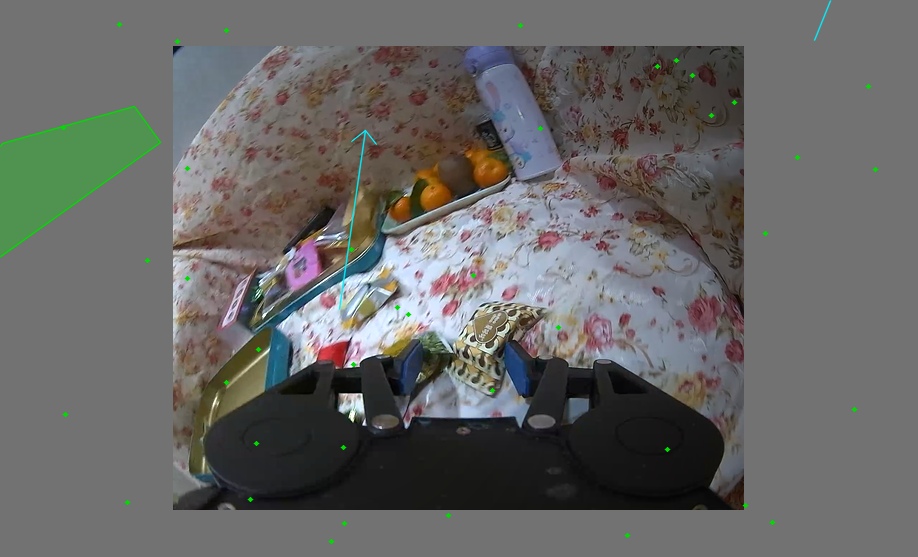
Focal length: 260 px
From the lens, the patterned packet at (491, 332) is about 14 cm away.
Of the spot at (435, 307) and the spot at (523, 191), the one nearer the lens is the spot at (435, 307).
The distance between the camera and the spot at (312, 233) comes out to 43 cm.
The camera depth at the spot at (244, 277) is 45 cm.
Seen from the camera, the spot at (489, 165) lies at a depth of 32 cm.
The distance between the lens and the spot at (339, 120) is 32 cm.
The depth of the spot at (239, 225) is 39 cm.
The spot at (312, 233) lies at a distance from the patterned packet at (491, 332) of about 43 cm.
